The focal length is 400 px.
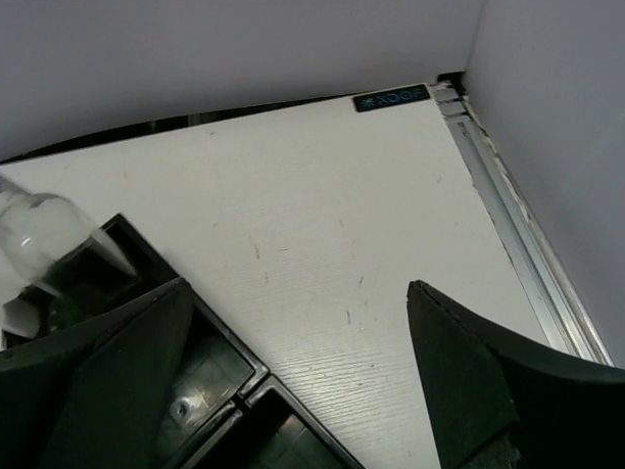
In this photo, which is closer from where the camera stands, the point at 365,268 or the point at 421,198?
the point at 365,268

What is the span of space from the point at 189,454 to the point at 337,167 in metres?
0.364

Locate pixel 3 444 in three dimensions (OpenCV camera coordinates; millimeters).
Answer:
(-48, 33, 61)

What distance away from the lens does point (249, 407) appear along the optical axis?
12.29 inches

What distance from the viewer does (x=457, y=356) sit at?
0.320ft

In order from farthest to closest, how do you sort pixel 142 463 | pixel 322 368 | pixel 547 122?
pixel 547 122 > pixel 322 368 > pixel 142 463

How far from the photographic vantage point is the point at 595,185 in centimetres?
38.9

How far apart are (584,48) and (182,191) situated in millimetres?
469

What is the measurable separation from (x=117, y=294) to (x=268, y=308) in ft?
0.502

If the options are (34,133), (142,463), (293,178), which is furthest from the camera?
(34,133)

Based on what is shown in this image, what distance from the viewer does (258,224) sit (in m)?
0.494

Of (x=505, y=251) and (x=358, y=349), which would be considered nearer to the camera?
(x=358, y=349)

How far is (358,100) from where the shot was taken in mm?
584

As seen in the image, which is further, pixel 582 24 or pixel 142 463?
pixel 582 24

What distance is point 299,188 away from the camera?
0.514 metres

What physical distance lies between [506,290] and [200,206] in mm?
374

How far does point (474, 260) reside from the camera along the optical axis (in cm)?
44.0

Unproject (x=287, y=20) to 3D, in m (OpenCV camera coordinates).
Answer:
(-0.031, -0.267, 0.505)

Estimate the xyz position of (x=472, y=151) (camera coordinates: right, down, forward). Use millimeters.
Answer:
(218, -113, 544)

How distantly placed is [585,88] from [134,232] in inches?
18.26

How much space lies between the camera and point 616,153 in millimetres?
356

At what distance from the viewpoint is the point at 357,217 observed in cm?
48.4

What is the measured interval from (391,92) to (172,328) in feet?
1.775
